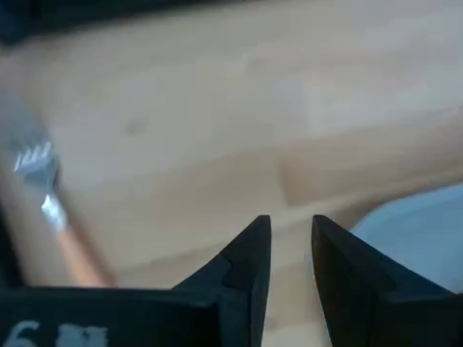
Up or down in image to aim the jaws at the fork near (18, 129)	Up.
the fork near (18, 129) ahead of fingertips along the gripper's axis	10 centimetres.
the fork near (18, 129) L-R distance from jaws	Left: 17 centimetres.
